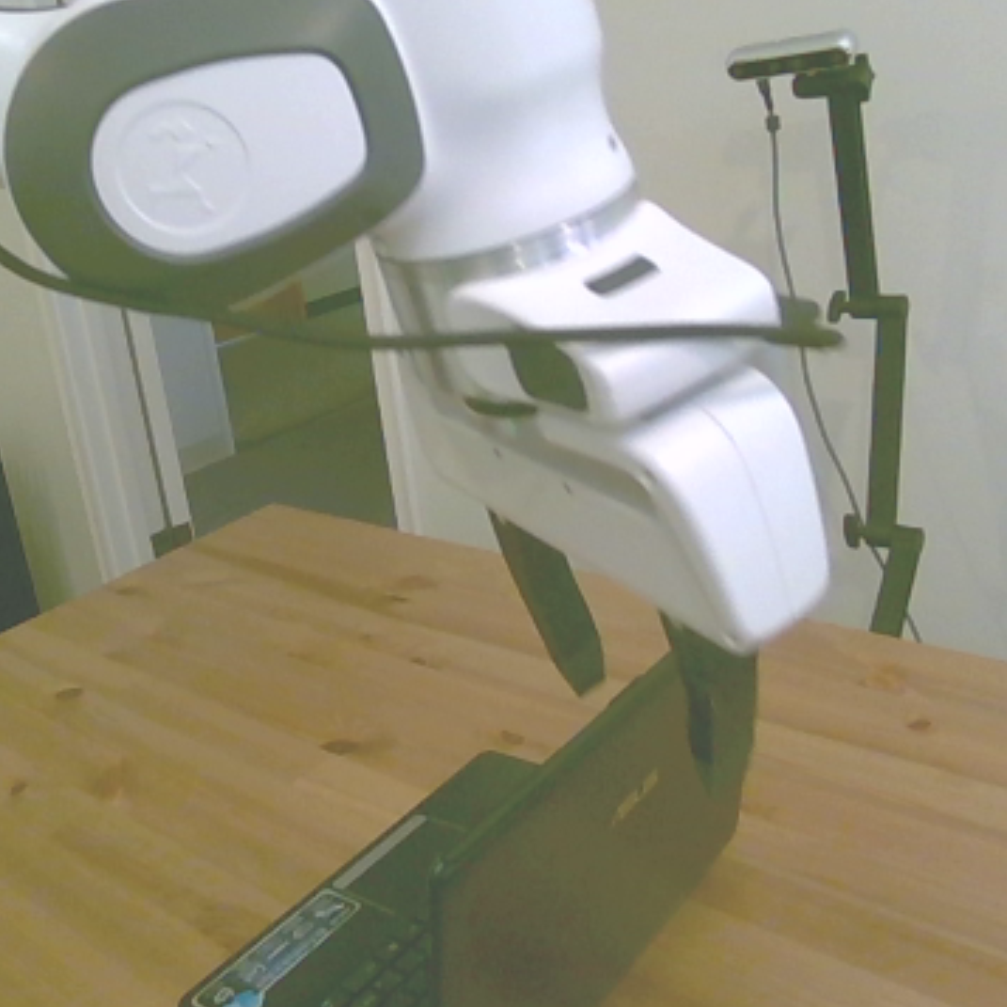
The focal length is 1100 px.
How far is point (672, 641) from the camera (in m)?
0.36
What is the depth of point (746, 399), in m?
0.30
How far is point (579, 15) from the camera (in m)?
0.31
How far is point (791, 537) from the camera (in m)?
0.30
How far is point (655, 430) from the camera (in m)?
0.29
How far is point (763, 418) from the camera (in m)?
0.30
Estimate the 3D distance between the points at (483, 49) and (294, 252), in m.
0.07
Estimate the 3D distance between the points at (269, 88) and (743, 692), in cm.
24.8
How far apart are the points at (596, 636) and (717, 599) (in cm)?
16.7
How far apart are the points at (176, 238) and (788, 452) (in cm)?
17.4
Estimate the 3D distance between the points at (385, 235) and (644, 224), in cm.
7.9
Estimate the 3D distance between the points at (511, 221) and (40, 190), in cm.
12.7
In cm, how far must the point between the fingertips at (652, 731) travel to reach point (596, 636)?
4.6
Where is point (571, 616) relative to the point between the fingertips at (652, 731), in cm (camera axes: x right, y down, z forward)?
-3.0, -4.1, 2.1
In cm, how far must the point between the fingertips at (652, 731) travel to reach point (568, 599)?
6.0
